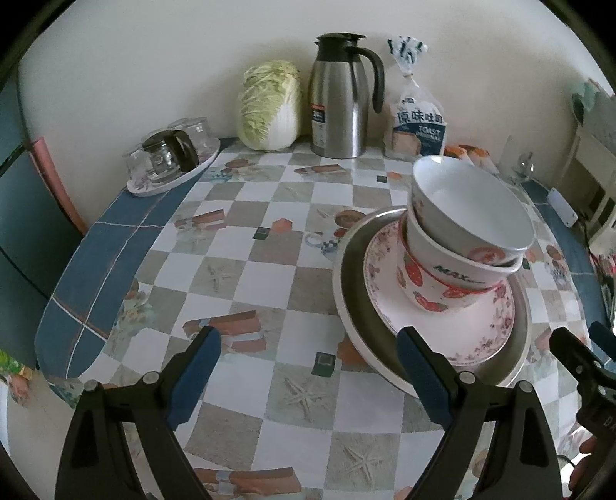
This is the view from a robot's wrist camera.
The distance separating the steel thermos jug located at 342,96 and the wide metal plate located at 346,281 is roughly 37.5 centimeters.
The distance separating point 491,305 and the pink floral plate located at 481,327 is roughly 3.5 centimeters.
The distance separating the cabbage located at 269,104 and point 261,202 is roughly 20.9 centimeters.
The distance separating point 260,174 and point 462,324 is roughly 42.4 centimeters.
